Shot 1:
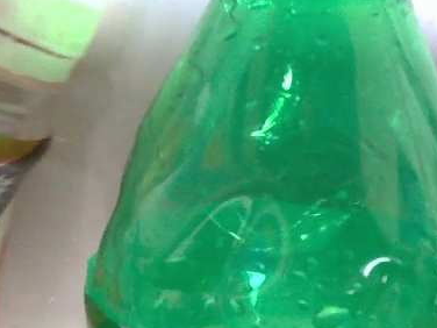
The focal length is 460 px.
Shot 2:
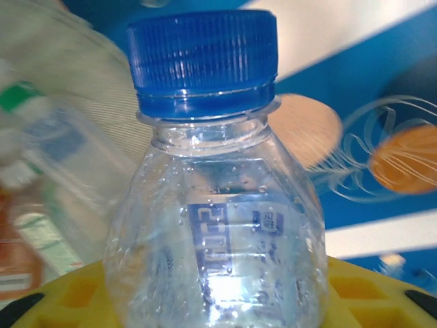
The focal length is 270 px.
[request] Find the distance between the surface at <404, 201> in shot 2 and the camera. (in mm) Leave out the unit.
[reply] 565
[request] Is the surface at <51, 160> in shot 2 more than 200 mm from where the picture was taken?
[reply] Yes
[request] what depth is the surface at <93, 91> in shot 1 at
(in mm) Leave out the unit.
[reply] 105
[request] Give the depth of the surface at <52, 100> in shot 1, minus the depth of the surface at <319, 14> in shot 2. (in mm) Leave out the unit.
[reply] -271
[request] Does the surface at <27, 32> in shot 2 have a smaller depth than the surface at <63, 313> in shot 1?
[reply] No
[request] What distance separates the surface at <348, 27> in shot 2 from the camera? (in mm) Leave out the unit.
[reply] 381
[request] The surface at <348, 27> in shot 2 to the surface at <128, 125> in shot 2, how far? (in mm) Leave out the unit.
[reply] 336
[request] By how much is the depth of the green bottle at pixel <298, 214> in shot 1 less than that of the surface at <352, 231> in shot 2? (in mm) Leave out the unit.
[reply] 600
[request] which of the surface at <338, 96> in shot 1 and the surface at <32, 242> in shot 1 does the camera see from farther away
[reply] surface at <32, 242> in shot 1
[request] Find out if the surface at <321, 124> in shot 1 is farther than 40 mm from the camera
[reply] Yes
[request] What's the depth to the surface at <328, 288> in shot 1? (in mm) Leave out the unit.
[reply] 52
